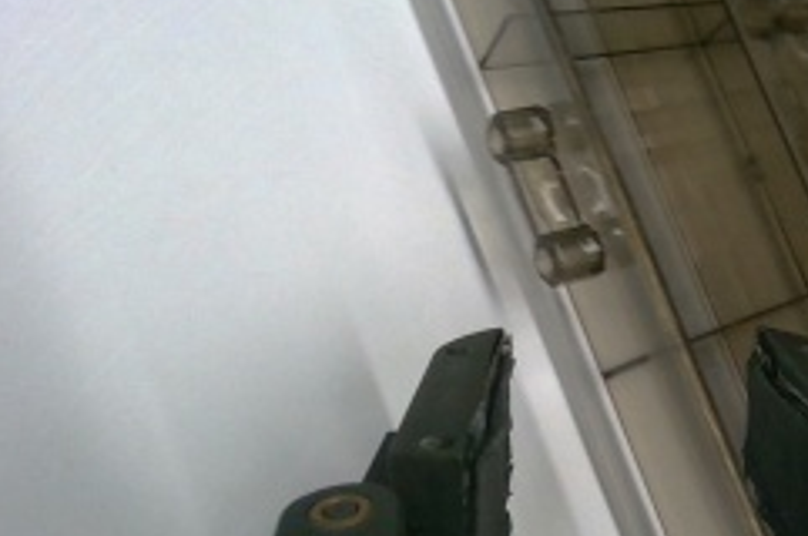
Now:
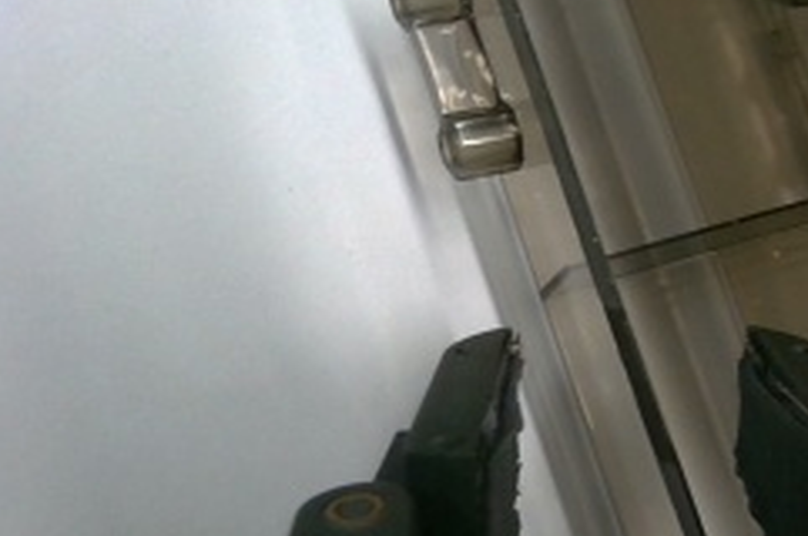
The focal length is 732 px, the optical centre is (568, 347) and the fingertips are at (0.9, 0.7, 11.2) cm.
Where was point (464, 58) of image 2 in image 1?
[550, 188]
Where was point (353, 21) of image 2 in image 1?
[432, 148]
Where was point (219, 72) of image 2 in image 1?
[325, 190]
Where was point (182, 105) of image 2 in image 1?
[296, 219]
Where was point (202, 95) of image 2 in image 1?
[312, 210]
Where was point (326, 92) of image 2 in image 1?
[415, 206]
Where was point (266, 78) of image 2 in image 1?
[364, 195]
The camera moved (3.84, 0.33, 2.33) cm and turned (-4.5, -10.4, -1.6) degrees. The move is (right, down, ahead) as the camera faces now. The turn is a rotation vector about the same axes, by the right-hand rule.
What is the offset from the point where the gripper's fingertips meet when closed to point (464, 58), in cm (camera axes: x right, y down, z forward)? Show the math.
In image 1: (550, 188)
Lens distortion: small
Corrected for the turn = (550, 188) rotated by (4.5, 10.4, 1.6) degrees = (690, 125)
Parallax in x = 690 - 464 = 226 px
Pixels from centre = 690 - 568 = 122 px
Depth = (focal length * move right - pixels from centre * move ahead) / parallax = (732 * 3.84 - 122 * 2.33) / 226 = (2810.88 - 284.26) / 226 = 2526.62 / 226 = 11.2 cm
Right of the camera = (x - centre x) * depth / focal length = (464 - 568) * 11.2 / 732 = -1.6 cm
Down from the camera = (y - centre y) * depth / focal length = (58 - 347) * 11.2 / 732 = -4.4 cm
Offset = (right, down, depth) - fingertips = (-1.6, -4.4, 11.2) - (0.9, 0.7, 11.2) = (-2.5, -5.1, 0.0) cm
Would closing now pinch that exact spot? no
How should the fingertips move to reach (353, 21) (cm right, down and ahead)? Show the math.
In image 1: (432, 148)
Lens distortion: small
Corrected for the turn = (432, 148) rotated by (4.5, 10.4, 1.6) degrees = (571, 87)
Parallax in x = 571 - 353 = 218 px
Pixels from centre = 571 - 568 = 3 px
Depth = (focal length * move right - pixels from centre * move ahead) / parallax = (732 * 3.84 - 3 * 2.33) / 218 = (2810.88 - 6.99) / 218 = 2803.89 / 218 = 12.9 cm
Right of the camera = (x - centre x) * depth / focal length = (353 - 568) * 12.9 / 732 = -3.8 cm
Down from the camera = (y - centre y) * depth / focal length = (21 - 347) * 12.9 / 732 = -5.7 cm
Offset = (right, down, depth) - fingertips = (-3.8, -5.7, 12.9) - (0.9, 0.7, 11.2) = (-4.7, -6.4, 1.7) cm
Would closing now pinch that exact spot? no
